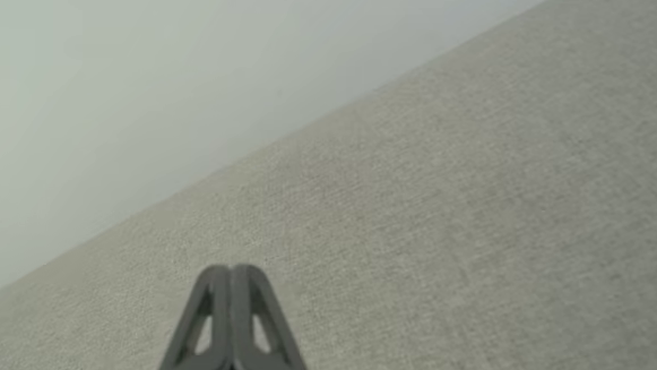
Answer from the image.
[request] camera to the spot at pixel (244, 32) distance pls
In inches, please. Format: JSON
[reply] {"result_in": 23.3}
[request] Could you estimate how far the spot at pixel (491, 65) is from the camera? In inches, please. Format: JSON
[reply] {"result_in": 14.8}
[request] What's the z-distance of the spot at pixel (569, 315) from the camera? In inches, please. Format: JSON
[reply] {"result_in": 8.0}
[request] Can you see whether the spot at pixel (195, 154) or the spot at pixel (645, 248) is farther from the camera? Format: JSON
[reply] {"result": "spot at pixel (195, 154)"}
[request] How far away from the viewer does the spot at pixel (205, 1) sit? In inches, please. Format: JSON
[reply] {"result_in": 22.5}
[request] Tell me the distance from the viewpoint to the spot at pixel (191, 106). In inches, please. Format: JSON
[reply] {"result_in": 24.5}
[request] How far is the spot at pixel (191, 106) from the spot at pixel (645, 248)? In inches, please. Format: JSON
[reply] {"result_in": 19.7}
